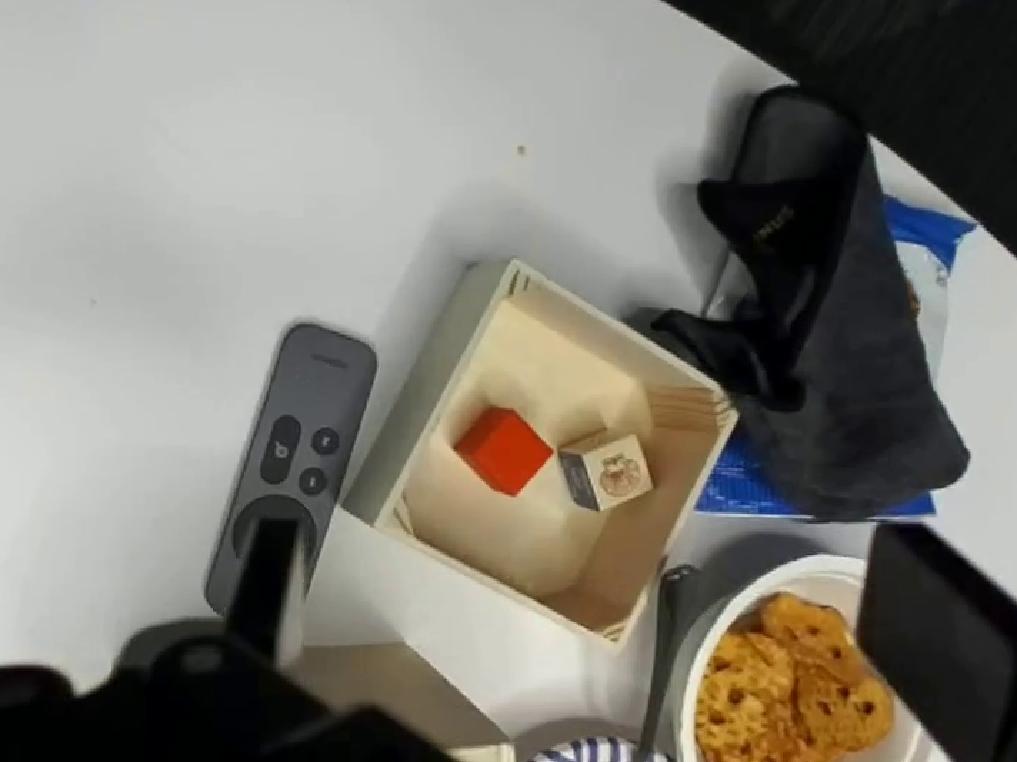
Prompt: Is the red block at 503,450 wider than what fits between fingers that open to 7 cm?
Response: no

Prompt: Going by the image alone, is the remote on the right or the left of the black cloth at 820,367?
Response: left

Prompt: camera frame: the location of the black cloth at 820,367 relative to the red block at 503,450, as left/right, up/down, forward/back distances? Give it in cm. Positive means left and up and forward.
Response: -14.9, +3.9, +0.8

